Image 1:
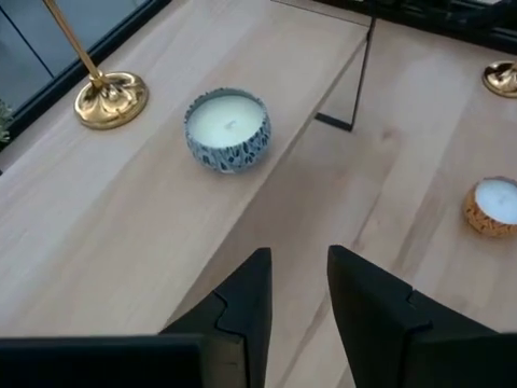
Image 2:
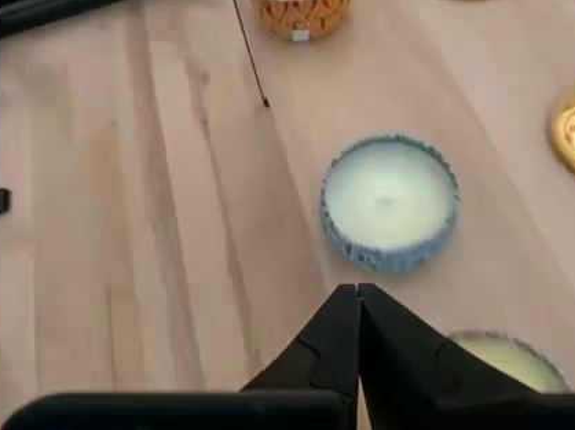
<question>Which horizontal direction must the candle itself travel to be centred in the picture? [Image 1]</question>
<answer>Left.</answer>
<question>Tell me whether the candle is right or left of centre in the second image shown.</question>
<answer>Right.</answer>
